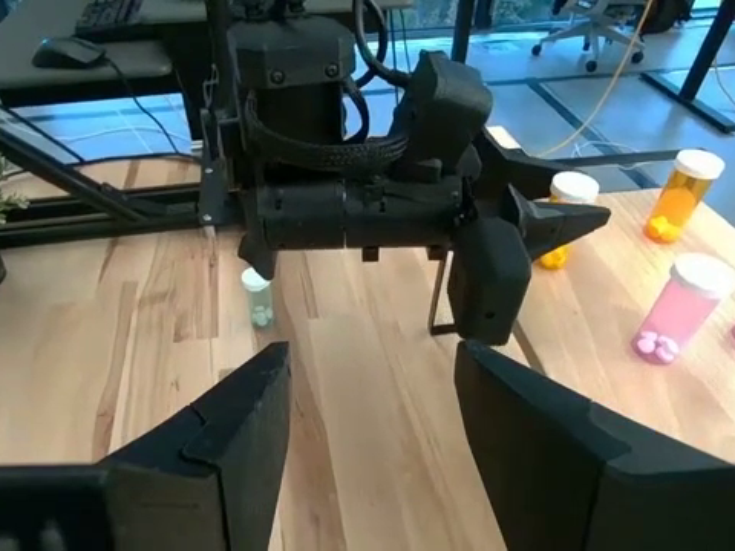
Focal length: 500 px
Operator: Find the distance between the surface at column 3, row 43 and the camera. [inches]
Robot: 33.7
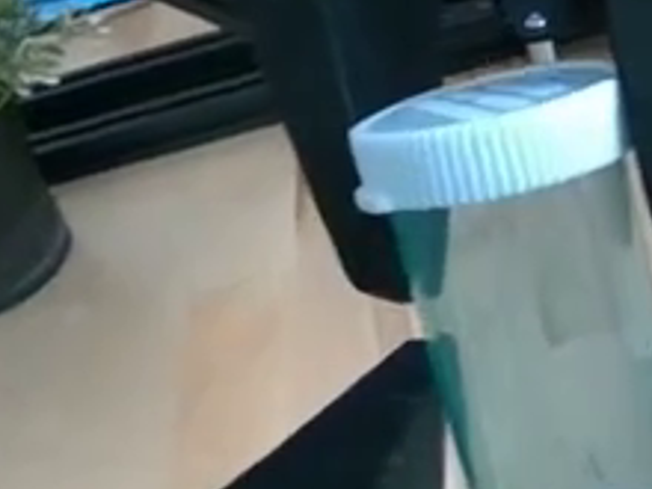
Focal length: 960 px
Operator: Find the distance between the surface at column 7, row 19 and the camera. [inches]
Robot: 13.9
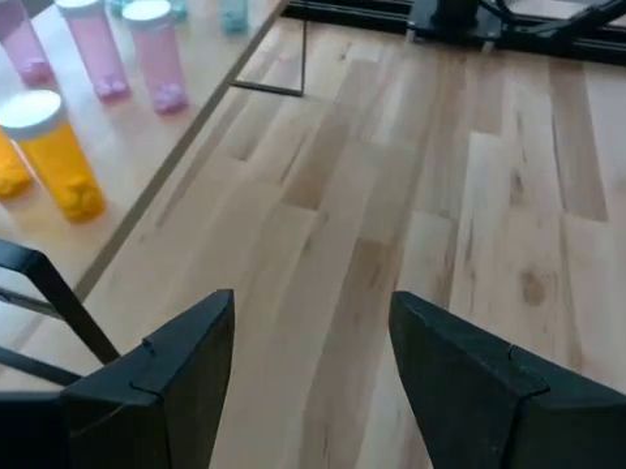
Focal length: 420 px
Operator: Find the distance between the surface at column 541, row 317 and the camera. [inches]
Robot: 14.1
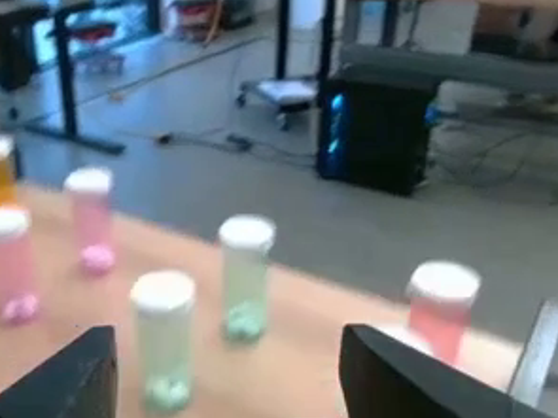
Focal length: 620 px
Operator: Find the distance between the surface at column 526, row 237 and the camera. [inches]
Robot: 100.8
